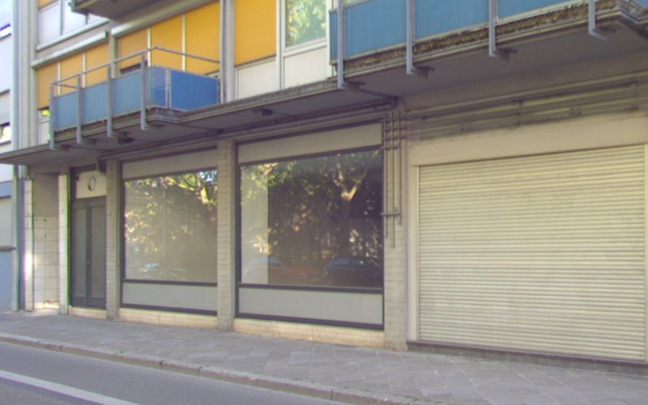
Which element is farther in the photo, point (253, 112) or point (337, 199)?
point (337, 199)

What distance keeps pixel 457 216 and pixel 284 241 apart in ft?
32.8

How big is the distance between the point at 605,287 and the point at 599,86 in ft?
7.48

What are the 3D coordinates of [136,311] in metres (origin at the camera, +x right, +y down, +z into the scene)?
(-3.90, 2.22, 15.48)

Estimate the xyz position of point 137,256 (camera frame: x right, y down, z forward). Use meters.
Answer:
(-4.08, 1.16, 16.36)

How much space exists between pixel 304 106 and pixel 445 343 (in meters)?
4.02

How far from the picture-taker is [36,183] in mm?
19068

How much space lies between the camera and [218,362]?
10.2 meters

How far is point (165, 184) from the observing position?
16415 mm

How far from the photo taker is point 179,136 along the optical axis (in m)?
14.0

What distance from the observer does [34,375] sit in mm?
9991

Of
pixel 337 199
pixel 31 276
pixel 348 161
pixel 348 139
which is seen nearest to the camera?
pixel 348 139

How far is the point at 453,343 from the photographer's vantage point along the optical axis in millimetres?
9733

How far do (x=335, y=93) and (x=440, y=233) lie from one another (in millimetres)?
2388

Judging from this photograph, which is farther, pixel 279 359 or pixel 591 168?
pixel 279 359

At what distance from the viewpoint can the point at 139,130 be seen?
13121mm

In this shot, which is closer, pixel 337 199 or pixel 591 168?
pixel 591 168

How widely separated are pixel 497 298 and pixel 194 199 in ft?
32.2

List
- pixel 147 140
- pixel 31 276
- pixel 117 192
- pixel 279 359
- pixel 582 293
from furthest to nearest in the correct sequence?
pixel 31 276
pixel 117 192
pixel 147 140
pixel 279 359
pixel 582 293

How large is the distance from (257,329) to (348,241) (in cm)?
872

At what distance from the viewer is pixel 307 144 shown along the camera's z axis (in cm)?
1199

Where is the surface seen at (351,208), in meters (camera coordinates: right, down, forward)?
(0.83, 0.17, 21.33)

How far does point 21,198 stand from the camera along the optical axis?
63.6ft
